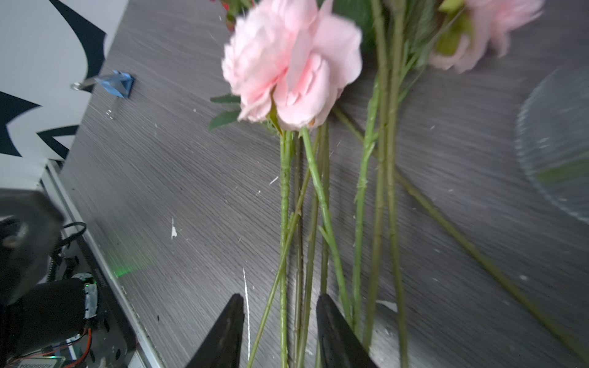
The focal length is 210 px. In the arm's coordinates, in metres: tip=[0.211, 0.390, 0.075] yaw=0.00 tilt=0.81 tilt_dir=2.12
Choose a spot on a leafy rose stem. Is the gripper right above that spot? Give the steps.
Leafy rose stem: pixel (293, 221)
Going straight down, the gripper lands at: (321, 276)
Error right in the picture ~ -0.017 m
Error up in the picture ~ 0.037 m
Picture right, in the arm's axes = (cos(yaw), sin(yaw)) = (cos(0.00), sin(0.00)) = (1.000, 0.000)
Picture up, in the arm's axes = (-sin(yaw), cos(yaw)) = (0.000, 1.000)
Move = error right * picture right + error up * picture up = -0.017 * (1.000, 0.000) + 0.037 * (0.000, 1.000) = (-0.017, 0.037) m
Goal = tip + move = (0.211, 0.390) + (-0.017, 0.037) = (0.194, 0.427) m
Distance to move = sqrt((-0.017)**2 + 0.037**2) = 0.041 m
Lined up (within 0.02 m)? 0.041 >= 0.02, so no
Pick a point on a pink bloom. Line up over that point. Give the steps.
Pink bloom: pixel (293, 47)
Going straight down, the gripper lands at: (321, 276)
Error right in the picture ~ 0.015 m (as if seen from straight overhead; perspective puts the point's pixel left of the landing spot)
Error up in the picture ~ 0.110 m
Picture right, in the arm's axes = (cos(yaw), sin(yaw)) = (cos(0.00), sin(0.00)) = (1.000, 0.000)
Picture up, in the arm's axes = (-sin(yaw), cos(yaw)) = (0.000, 1.000)
Move = error right * picture right + error up * picture up = 0.015 * (1.000, 0.000) + 0.110 * (0.000, 1.000) = (0.015, 0.110) m
Goal = tip + move = (0.211, 0.390) + (0.015, 0.110) = (0.226, 0.500) m
Distance to move = sqrt(0.015**2 + 0.110**2) = 0.111 m
Lined up to begin with (within 0.02 m)? 0.111 >= 0.02, so no
